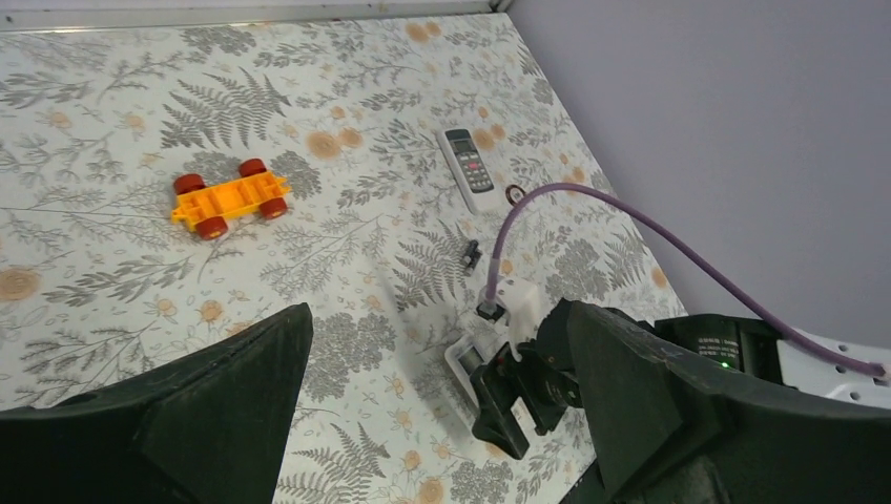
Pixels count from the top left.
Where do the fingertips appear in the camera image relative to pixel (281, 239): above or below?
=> Below
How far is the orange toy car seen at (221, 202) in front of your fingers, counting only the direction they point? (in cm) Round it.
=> Approximately 25 centimeters
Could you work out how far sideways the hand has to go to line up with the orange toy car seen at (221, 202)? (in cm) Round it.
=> 22 centimeters left
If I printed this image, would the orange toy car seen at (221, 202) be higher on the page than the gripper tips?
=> Yes
